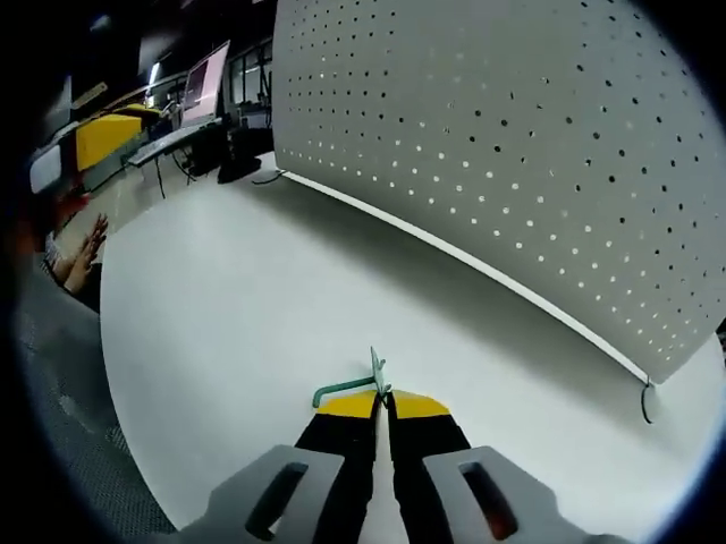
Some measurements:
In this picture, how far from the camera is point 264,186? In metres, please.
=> 0.356
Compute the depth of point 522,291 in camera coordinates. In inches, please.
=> 8.8
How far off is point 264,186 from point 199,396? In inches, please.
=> 13.5
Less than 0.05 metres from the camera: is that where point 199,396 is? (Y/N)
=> N
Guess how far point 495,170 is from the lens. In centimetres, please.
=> 17.9
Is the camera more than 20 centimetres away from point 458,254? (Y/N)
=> Y
